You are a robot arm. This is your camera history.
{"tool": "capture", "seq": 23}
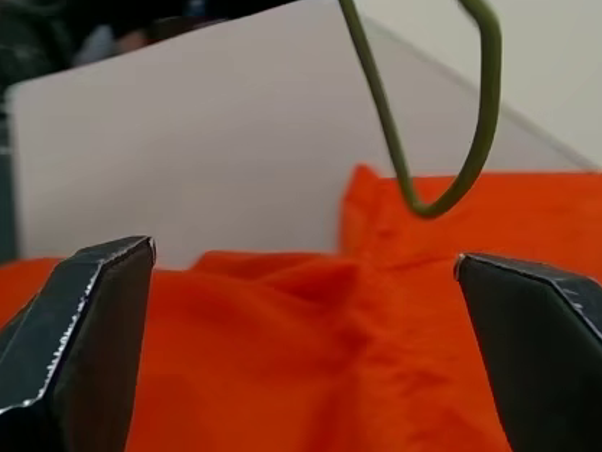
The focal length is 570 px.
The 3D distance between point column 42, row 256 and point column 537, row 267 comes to 36.2 centimeters.
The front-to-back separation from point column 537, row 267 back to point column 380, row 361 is 18.0 centimeters.
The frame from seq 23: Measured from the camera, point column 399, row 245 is 32.9 centimeters away.
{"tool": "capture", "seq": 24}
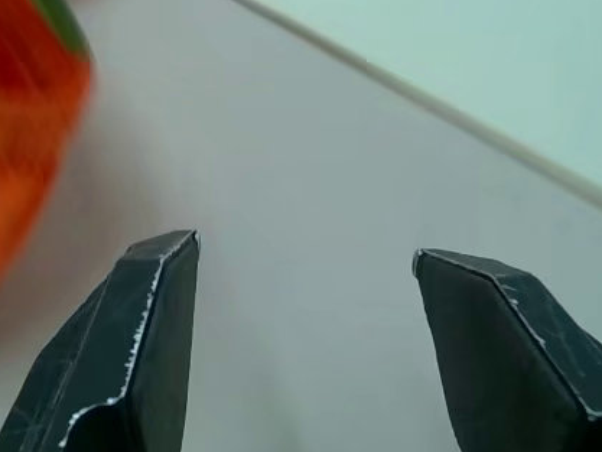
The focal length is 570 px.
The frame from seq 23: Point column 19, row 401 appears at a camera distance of 5.5 centimeters.
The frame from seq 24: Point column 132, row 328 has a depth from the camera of 6.4 centimeters.
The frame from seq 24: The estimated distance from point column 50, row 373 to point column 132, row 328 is 1.0 centimeters.
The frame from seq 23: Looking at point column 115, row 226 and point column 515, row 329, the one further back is point column 115, row 226.
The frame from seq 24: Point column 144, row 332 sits 6.4 centimeters from the camera.
